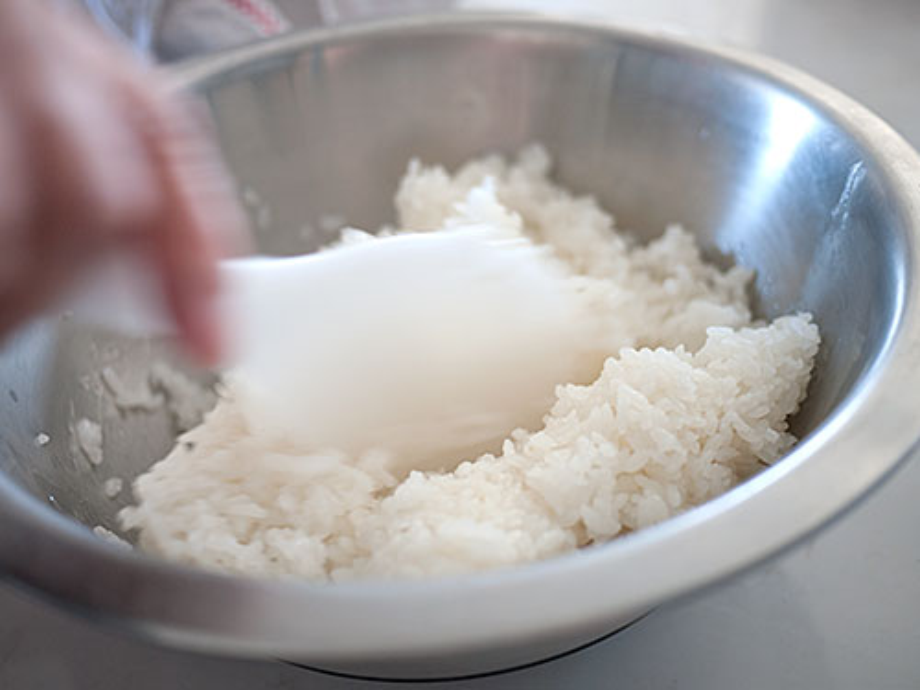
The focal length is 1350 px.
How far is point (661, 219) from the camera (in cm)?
44.2
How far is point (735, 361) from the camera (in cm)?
34.9
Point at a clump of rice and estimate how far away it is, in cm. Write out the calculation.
Pixel: (540, 479)
Opposite edges: (153, 551), (810, 319)
Apparent span = sqrt((810 - 153)^2 + (551 - 319)^2) = 697 px
Actual span: about 17.6 cm
Depth = focal length * actual span / apparent span = 1350 * 17.6 / 697 = 34.1 cm
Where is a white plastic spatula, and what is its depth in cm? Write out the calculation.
Pixel: (403, 343)
Opposite edges: (109, 324), (595, 335)
Apparent span = sqrt((595 - 109)^2 + (335 - 324)^2) = 486 px
Actual span: about 13.1 cm
Depth = focal length * actual span / apparent span = 1350 * 13.1 / 486 = 36.4 cm
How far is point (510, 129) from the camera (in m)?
0.461
